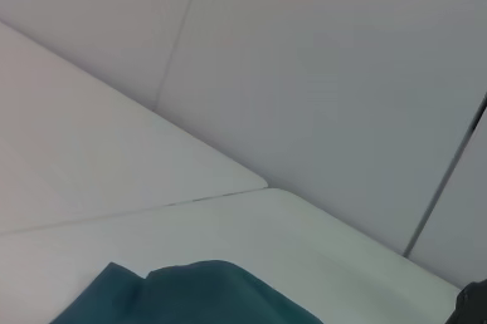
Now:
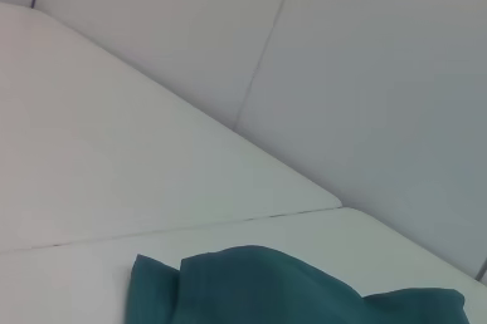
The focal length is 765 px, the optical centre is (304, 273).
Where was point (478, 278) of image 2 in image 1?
[406, 254]
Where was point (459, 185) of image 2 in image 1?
[384, 162]
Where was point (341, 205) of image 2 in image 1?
[267, 185]
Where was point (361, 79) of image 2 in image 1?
[282, 57]
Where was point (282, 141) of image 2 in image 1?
[205, 121]
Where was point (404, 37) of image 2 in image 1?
[323, 13]
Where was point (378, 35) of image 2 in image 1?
[296, 12]
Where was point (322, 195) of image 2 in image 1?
[248, 176]
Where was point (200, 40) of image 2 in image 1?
[115, 19]
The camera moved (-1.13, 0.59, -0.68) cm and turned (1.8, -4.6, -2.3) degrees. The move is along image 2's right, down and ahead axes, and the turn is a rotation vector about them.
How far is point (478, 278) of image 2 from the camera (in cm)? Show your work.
In image 1: (406, 254)
Lens distortion: small
With the camera's turn undone = (406, 254) rotated by (-1.8, 4.6, 2.3) degrees = (469, 283)
Parallax in x = 469 - 478 = -9 px, too small to triangulate
Estimated depth: about 86.6 cm
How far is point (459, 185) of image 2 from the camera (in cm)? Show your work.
In image 1: (384, 162)
Lens distortion: small
With the camera's turn undone = (384, 162) rotated by (-1.8, 4.6, 2.3) degrees = (450, 190)
Parallax in x = 450 - 459 = -9 px, too small to triangulate
Estimated depth: about 86.5 cm
